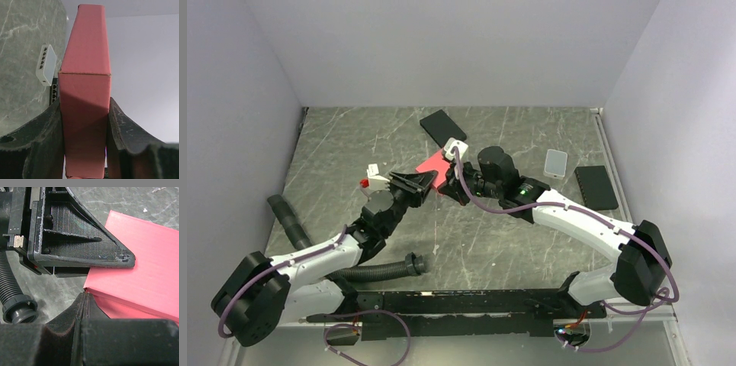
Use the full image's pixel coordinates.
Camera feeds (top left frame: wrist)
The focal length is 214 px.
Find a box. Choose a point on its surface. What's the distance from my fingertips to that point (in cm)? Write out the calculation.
Where the fingertips would meet: at (87, 99), depth ≈ 14.9 cm
Box: at (85, 83), depth ≈ 10.1 cm
Forward = object depth - fingertip depth = 10.1 - 14.9 = -4.8 cm
Right of the fingertips ≈ 0.1 cm
Down from the fingertips ≈ -1.3 cm
Straight-line distance = √(forward² + right² + down²) = √((-4.8)² + 0.1² + (-1.3)²) = 5.0 cm
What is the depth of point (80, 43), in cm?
12.5
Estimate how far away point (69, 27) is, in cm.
90.1
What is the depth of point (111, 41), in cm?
86.9
